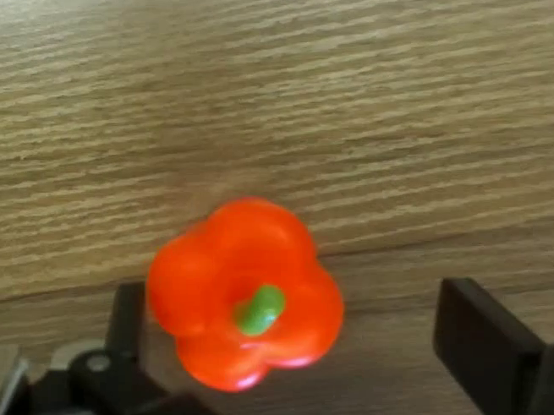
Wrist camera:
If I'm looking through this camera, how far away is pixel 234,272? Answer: 168 millimeters
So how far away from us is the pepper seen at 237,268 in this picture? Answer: 168 millimeters
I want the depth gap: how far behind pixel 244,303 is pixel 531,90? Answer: 51 millimeters
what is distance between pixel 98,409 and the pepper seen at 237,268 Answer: 72 millimeters
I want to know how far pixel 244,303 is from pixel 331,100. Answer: 80 millimeters
